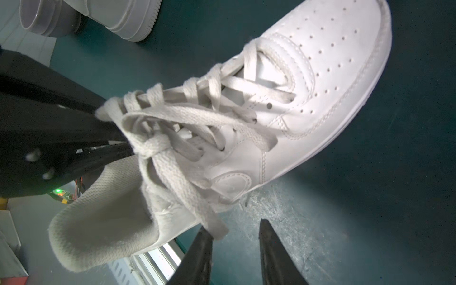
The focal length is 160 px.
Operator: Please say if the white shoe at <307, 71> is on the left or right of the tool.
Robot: Right.
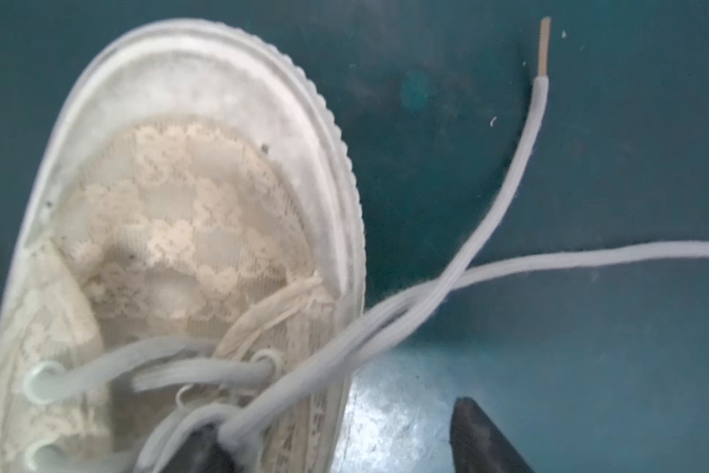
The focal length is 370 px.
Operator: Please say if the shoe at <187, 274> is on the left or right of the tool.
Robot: Left.
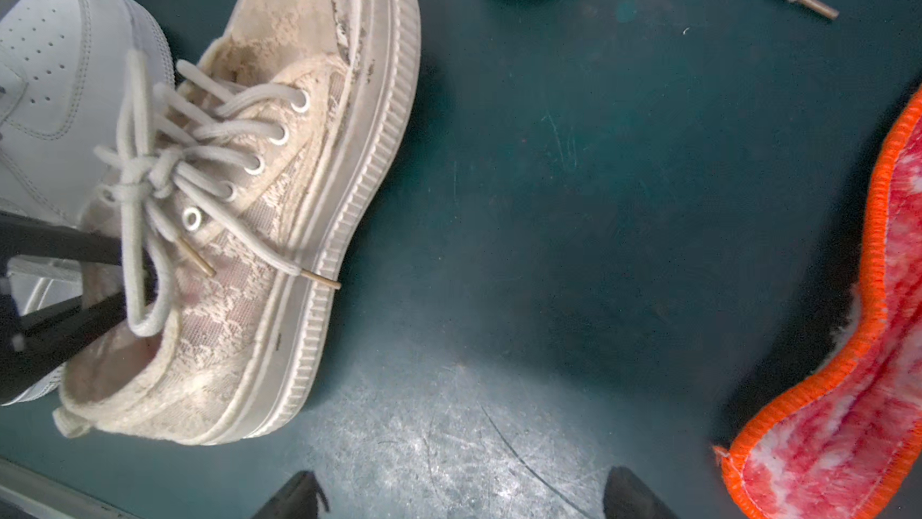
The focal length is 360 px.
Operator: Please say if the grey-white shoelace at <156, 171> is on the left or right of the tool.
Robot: Left.
